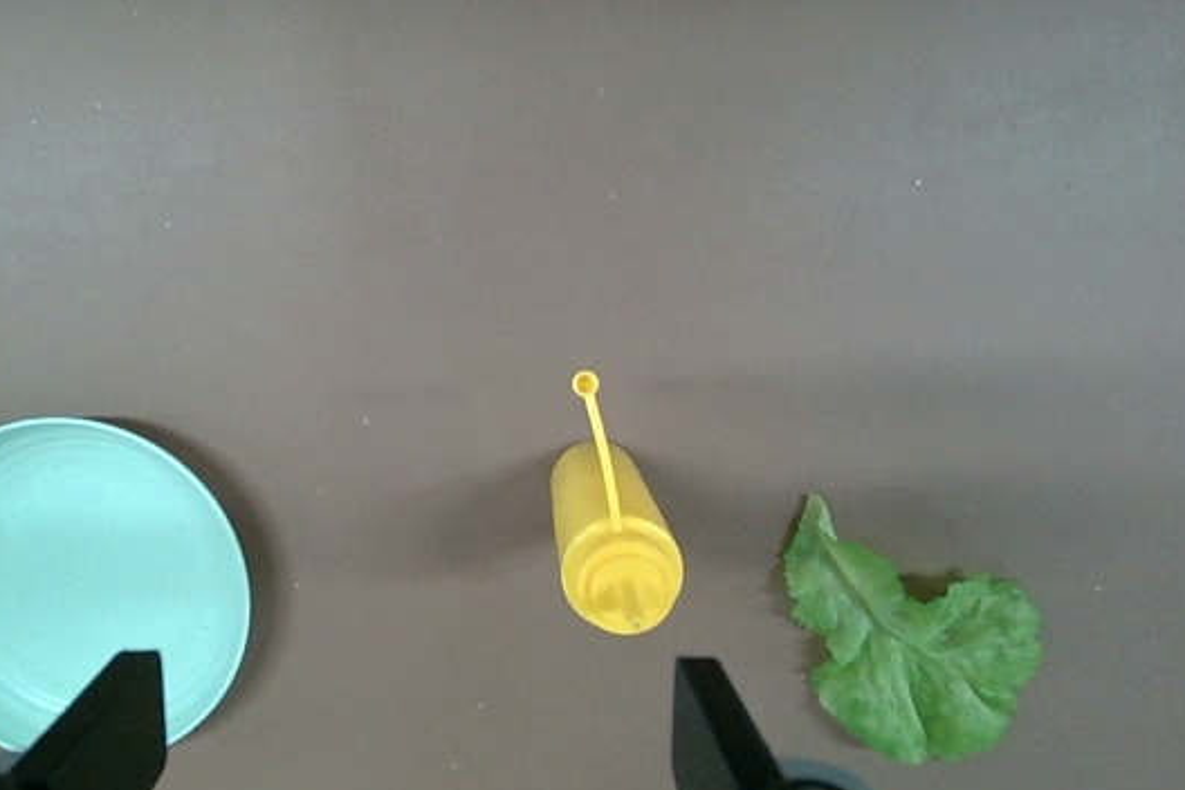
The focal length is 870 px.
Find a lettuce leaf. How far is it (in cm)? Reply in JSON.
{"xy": [916, 638], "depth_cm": 46.2}
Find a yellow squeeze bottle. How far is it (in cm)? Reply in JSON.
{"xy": [613, 542], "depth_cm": 33.1}
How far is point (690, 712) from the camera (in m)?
0.135
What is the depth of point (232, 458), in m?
0.482
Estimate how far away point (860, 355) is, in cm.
46.1
